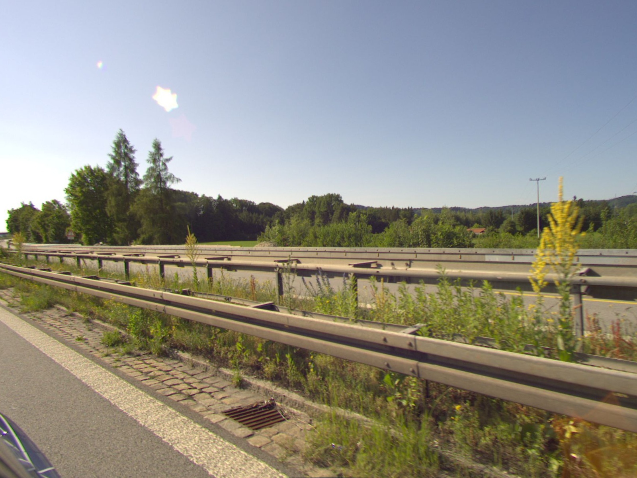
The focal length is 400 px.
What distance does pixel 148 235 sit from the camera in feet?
154

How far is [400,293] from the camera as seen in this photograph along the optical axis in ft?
25.1

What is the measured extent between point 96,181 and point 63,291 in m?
54.3

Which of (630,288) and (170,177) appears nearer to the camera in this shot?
(630,288)

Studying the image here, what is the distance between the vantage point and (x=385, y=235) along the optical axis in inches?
932

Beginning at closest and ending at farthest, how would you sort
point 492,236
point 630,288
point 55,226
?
1. point 630,288
2. point 492,236
3. point 55,226

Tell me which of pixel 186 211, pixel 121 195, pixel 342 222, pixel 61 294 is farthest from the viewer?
pixel 121 195

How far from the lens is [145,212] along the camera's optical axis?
45.3m

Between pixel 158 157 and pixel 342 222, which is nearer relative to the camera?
pixel 342 222

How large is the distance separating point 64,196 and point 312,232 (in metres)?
47.2

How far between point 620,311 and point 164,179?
4920 centimetres

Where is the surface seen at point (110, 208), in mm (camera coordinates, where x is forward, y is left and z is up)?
(50550, 26123, 3682)

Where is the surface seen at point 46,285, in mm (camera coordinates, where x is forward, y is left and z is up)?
(10448, 7000, -1163)

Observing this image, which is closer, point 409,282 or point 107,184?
point 409,282

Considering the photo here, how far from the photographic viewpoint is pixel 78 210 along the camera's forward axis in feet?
192

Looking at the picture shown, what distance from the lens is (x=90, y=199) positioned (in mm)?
56512

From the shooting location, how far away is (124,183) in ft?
169

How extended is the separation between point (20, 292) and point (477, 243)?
17.0m

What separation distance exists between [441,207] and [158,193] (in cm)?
3602

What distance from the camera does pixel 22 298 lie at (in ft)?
32.8

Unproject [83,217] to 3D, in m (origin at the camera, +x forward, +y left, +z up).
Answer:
(56.80, 32.97, 2.90)

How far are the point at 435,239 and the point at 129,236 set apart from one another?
143 feet

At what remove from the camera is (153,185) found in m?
45.9
